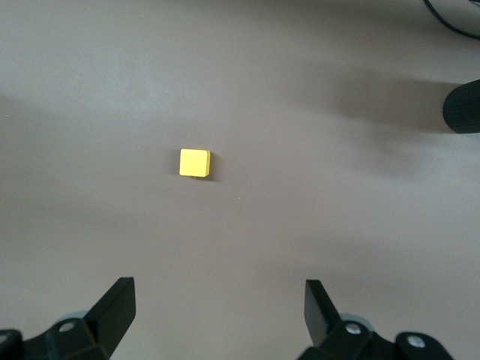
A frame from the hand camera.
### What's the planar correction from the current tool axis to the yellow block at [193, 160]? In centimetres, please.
Left 7.5 cm, up 5.3 cm

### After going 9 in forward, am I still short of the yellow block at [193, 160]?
Yes

